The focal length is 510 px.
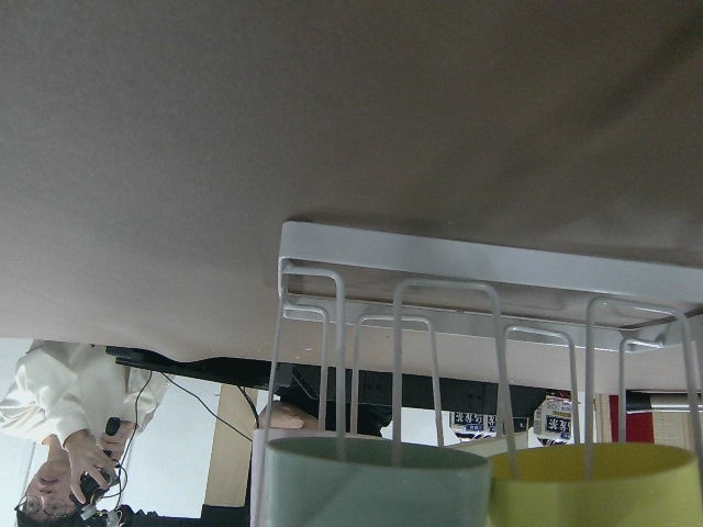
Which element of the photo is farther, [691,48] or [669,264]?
[669,264]

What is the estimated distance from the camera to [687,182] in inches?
5.59

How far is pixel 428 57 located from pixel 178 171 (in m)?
0.093

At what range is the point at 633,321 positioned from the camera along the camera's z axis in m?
0.307

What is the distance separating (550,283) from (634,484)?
7.4 cm

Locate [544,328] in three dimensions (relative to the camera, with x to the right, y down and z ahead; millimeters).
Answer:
(115, 38, 307)

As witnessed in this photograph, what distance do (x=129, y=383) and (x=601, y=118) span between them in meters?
1.674

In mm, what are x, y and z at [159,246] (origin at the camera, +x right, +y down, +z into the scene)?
(-91, -9, 242)

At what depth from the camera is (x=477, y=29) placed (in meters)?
0.094

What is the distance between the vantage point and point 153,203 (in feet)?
0.625

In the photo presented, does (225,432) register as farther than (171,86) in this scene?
Yes

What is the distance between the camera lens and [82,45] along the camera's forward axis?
0.107 m

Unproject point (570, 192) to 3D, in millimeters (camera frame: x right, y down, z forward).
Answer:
(66, -22, 154)

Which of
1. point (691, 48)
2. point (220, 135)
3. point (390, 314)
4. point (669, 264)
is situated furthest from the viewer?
point (390, 314)

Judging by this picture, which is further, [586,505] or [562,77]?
[586,505]

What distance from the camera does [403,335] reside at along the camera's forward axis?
424 mm

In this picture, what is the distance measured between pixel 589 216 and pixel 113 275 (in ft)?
0.848

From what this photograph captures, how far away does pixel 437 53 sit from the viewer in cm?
10.1

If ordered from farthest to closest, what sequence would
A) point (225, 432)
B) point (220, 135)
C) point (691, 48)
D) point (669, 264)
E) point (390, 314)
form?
point (225, 432) > point (390, 314) > point (669, 264) > point (220, 135) > point (691, 48)

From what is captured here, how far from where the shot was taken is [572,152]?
13.2cm

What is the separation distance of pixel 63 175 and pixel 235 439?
47.01 inches

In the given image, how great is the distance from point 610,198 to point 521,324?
0.164m

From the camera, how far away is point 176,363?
2.421 ft
